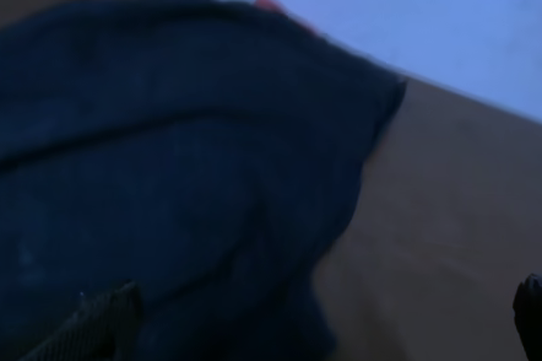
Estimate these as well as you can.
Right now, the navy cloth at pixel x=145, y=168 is 17.1 cm from the gripper tips.
